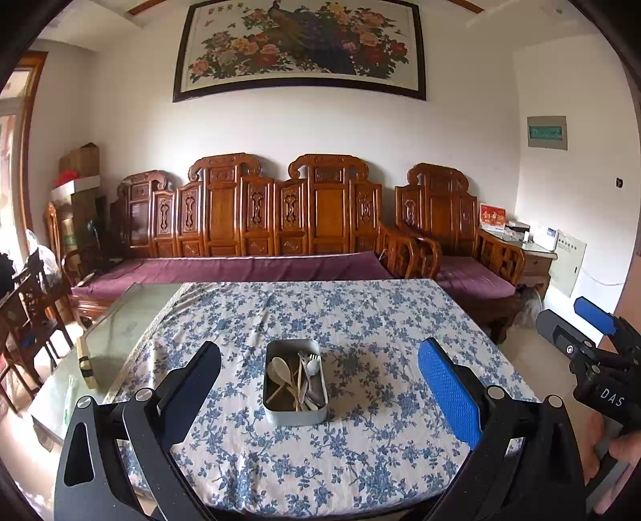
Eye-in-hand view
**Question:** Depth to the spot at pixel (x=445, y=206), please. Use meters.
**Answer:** 1.569 m

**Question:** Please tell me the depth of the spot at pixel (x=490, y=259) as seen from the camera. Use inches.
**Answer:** 55.8 in

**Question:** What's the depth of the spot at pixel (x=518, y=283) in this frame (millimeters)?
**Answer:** 1259 mm

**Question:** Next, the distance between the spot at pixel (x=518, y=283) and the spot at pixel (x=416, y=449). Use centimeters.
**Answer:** 149.3 cm

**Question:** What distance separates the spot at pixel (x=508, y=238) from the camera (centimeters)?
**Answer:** 140.5 cm

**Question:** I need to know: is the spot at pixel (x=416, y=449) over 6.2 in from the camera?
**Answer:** yes

